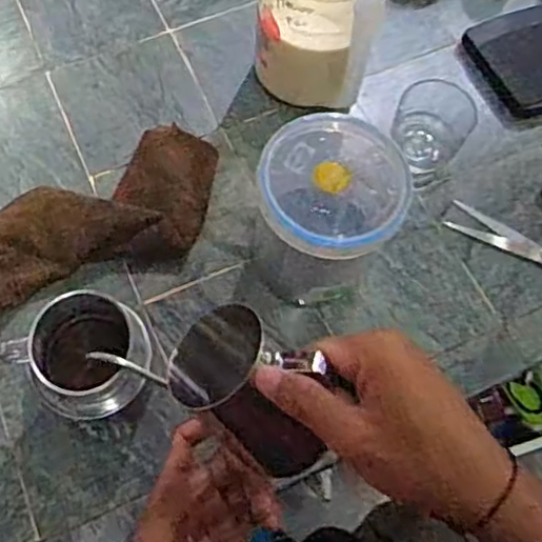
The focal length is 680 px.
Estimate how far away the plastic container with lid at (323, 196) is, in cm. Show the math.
Opposite edges: (327, 113), (327, 300)
Actual size ≈ 16.0 cm
Size in pixels = 300 − 113 = 187 px
Depth = focal length × actual size ÷ size in pixels = 680 × 16.0 ÷ 187 = 58.2 cm
